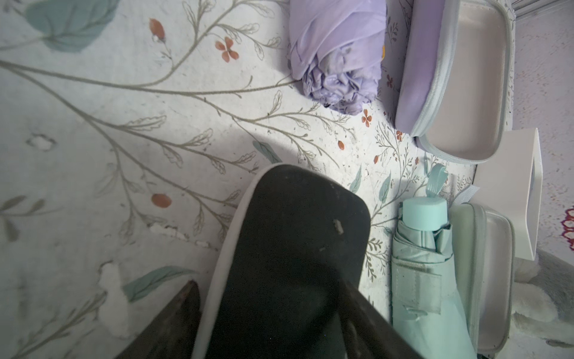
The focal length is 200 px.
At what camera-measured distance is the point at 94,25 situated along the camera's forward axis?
0.076 m

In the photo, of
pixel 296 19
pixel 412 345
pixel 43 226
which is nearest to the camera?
pixel 43 226

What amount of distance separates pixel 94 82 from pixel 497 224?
1.547ft

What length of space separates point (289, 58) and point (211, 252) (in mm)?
111

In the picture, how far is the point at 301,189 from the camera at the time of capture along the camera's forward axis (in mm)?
95

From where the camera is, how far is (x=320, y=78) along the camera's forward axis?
0.109 m

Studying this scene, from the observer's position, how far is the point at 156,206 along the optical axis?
0.086 m

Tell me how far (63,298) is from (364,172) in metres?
0.182

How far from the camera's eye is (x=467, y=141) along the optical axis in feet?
0.740

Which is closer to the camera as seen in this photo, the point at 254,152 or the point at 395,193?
the point at 254,152

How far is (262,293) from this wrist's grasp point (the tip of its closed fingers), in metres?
0.017

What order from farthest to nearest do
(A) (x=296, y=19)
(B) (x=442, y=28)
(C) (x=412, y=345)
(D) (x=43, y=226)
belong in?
(C) (x=412, y=345) > (B) (x=442, y=28) > (A) (x=296, y=19) > (D) (x=43, y=226)

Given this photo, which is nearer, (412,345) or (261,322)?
(261,322)

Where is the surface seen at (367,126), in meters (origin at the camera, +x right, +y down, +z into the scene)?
(0.078, -0.040, 0.166)

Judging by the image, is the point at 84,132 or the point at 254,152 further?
the point at 254,152

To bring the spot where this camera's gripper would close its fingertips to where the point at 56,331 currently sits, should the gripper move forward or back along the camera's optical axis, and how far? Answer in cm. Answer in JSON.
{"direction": "back", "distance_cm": 2.5}

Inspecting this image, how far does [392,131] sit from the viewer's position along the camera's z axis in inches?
7.26

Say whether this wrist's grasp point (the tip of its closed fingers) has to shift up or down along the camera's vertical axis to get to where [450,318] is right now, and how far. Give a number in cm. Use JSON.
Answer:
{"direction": "down", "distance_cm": 6.2}

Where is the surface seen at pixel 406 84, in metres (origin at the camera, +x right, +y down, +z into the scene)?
(0.112, -0.073, 0.168)

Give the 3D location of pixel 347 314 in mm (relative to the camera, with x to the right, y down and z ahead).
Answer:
(31, 53, 83)

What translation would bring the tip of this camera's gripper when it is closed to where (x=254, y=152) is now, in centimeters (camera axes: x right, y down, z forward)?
(-1.0, -6.4, 1.5)

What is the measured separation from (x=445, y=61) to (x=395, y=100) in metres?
0.049

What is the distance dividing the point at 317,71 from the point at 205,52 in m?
0.057

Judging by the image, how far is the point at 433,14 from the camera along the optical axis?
153mm

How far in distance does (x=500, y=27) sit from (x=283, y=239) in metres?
0.338

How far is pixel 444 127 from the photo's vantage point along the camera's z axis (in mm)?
225

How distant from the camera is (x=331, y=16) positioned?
9.8cm
